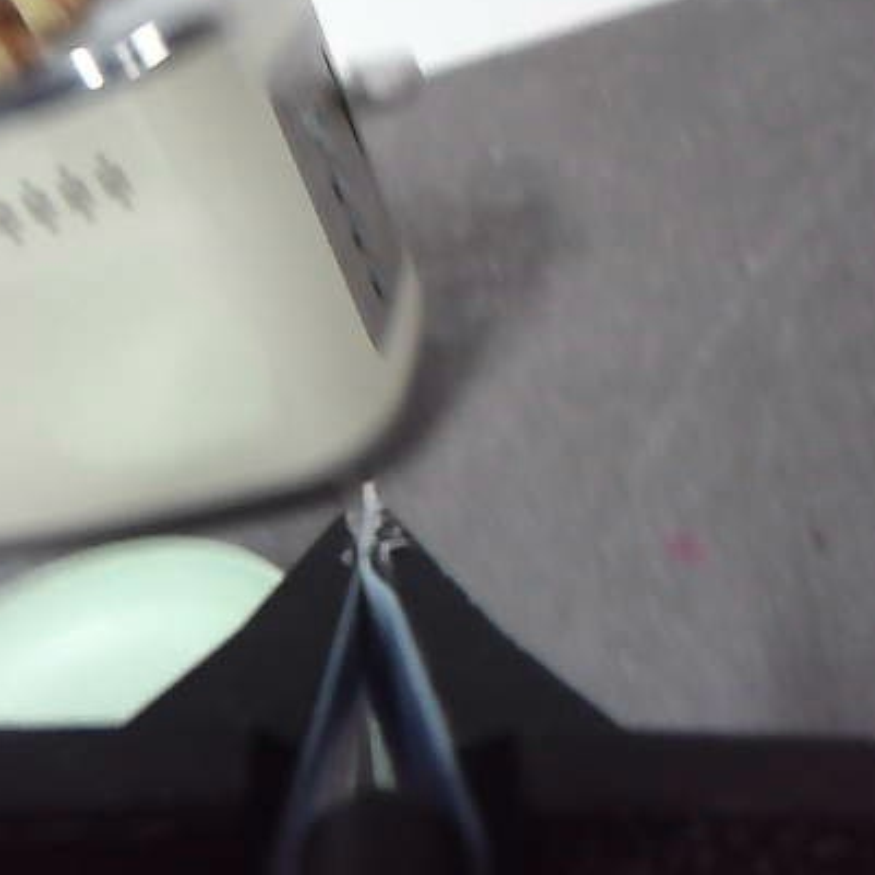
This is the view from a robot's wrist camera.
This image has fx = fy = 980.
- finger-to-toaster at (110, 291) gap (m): 0.214
